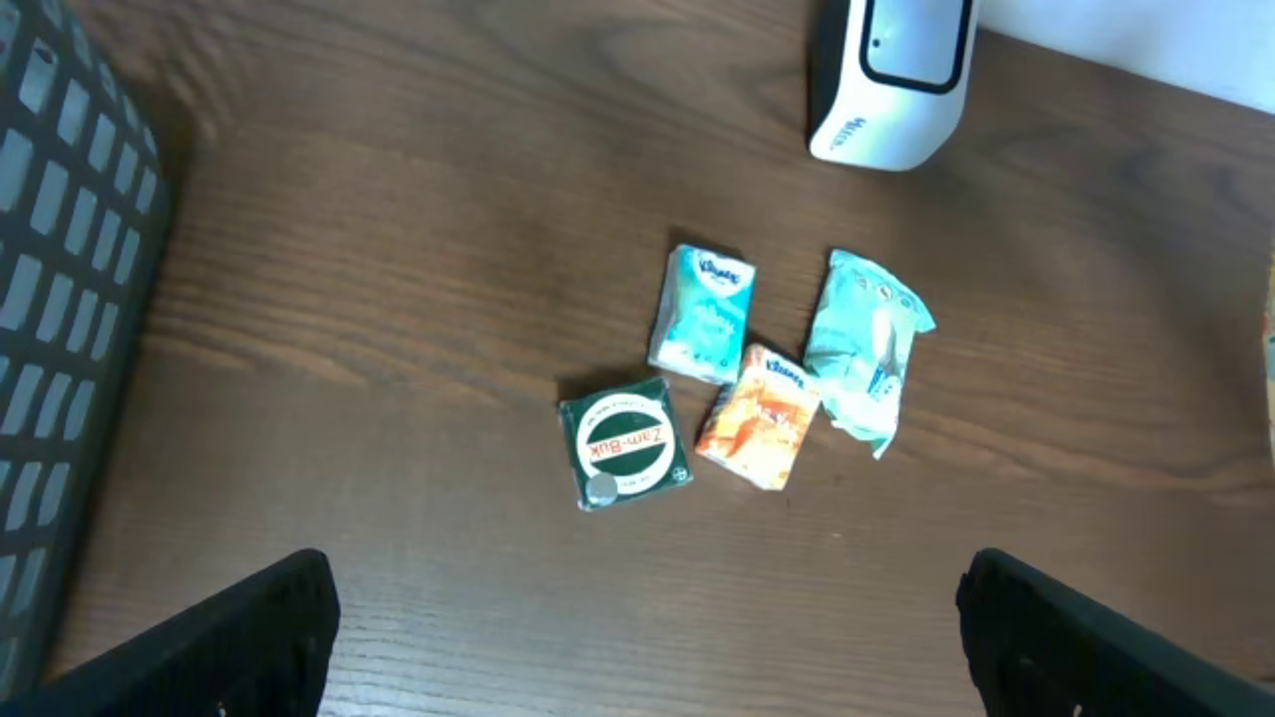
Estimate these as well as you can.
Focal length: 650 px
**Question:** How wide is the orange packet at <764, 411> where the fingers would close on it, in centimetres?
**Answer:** 5.2 cm

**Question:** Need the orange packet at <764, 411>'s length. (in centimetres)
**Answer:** 7.5 cm

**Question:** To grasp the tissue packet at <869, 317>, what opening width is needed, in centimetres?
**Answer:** 6.0 cm

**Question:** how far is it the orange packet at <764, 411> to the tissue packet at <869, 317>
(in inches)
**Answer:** 3.7 in

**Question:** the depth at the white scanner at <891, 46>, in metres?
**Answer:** 0.401 m

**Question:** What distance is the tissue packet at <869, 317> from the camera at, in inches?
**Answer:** 15.7 in

